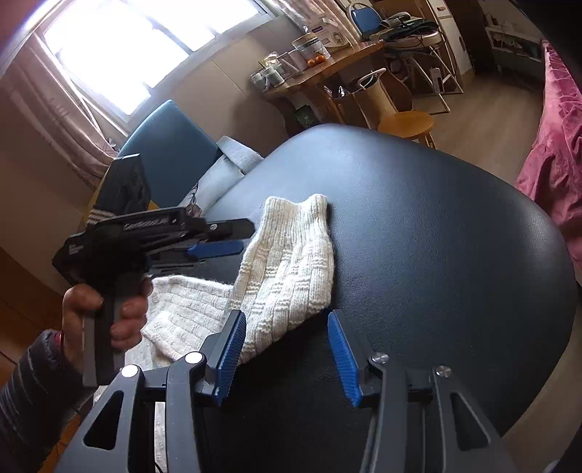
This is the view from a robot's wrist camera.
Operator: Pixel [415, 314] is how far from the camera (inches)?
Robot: 5.4
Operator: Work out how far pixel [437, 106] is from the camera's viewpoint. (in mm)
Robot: 922
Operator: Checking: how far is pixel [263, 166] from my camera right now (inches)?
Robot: 16.8
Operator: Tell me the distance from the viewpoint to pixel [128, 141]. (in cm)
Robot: 74.7
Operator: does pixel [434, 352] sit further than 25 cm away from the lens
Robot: No
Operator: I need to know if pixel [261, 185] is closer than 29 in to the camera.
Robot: Yes
